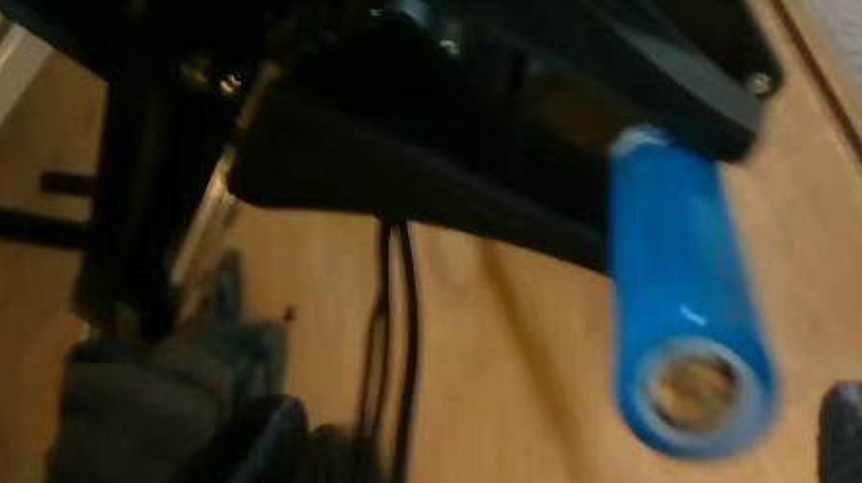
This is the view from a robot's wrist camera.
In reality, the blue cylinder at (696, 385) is 1.6 centimetres wide.
